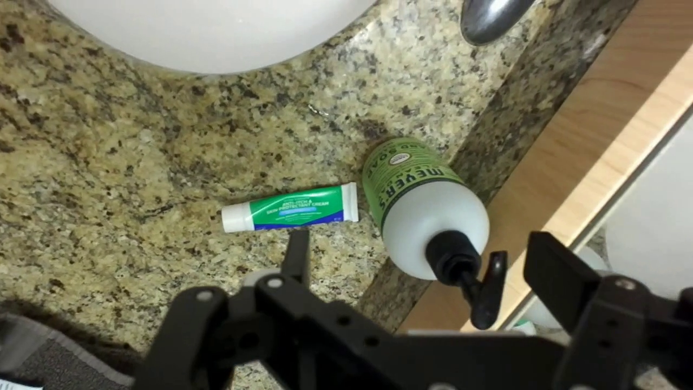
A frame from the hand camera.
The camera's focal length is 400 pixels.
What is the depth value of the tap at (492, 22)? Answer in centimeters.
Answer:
Close to 30.2cm.
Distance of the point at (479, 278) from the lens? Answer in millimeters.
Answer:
It's roughly 241mm from the lens.
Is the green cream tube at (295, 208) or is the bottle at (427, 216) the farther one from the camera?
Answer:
I'd go with the green cream tube.
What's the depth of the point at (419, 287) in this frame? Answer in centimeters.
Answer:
32.0cm.
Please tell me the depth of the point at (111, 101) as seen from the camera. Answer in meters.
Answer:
0.299m or so.
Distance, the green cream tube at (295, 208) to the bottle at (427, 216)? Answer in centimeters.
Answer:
14.7cm or so.
